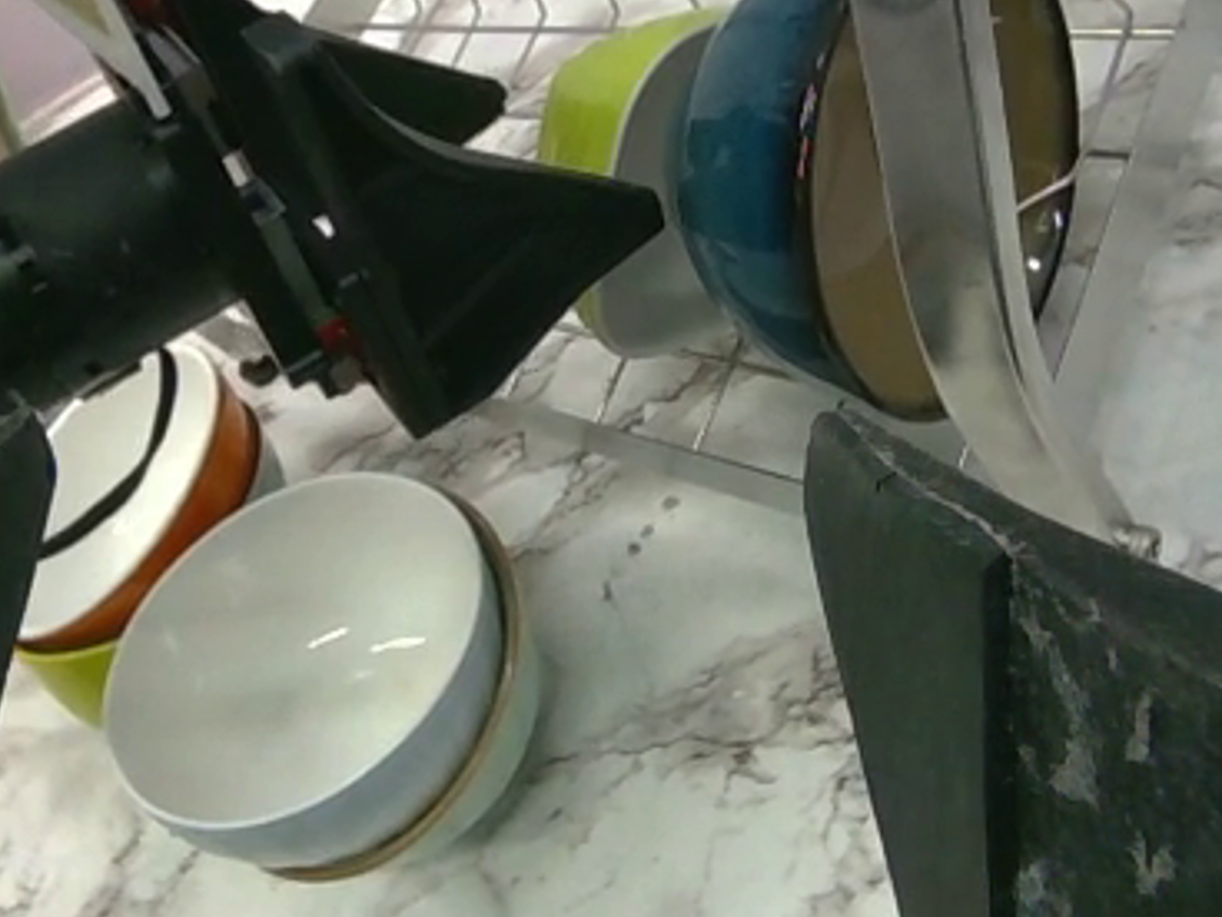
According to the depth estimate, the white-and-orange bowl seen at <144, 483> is 432 millimetres from the camera.
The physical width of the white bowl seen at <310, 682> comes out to 125 millimetres.
